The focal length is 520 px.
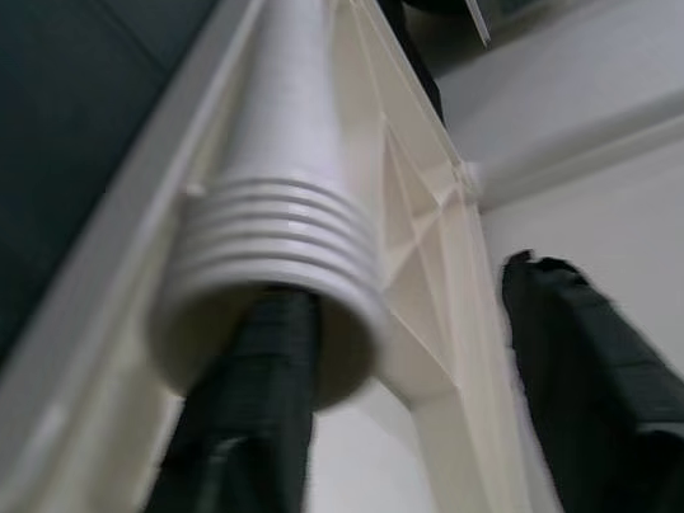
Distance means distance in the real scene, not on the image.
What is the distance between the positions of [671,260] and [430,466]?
1.183 feet

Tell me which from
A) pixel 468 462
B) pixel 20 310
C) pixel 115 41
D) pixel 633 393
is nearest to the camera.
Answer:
pixel 633 393

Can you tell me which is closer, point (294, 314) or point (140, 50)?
point (294, 314)

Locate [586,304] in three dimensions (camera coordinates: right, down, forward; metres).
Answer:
(0.036, 0.007, 0.074)

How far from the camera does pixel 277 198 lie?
0.09 meters

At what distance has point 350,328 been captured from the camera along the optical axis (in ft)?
0.29

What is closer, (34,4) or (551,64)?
(34,4)

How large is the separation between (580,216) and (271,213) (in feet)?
1.89

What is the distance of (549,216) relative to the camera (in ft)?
1.99

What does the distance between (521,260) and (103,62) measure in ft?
0.63

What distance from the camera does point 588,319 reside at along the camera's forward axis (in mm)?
71

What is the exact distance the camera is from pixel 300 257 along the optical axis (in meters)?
0.08

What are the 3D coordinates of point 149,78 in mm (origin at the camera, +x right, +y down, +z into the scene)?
(-87, -81, 231)

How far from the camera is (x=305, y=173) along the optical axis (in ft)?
0.33

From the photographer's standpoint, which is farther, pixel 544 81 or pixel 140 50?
pixel 544 81

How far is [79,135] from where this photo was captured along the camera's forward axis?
184 millimetres

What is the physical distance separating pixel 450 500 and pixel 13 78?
28.7 centimetres

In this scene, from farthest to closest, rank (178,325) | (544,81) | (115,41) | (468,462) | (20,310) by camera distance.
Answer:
(544,81), (468,462), (115,41), (20,310), (178,325)

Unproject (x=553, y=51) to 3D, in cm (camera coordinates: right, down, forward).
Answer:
(33.2, -32.2, 78.9)

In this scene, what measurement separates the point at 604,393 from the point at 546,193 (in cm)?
60.0

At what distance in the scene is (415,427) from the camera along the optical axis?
0.31 m

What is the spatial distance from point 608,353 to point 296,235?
5.0cm

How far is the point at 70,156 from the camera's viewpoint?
177 millimetres
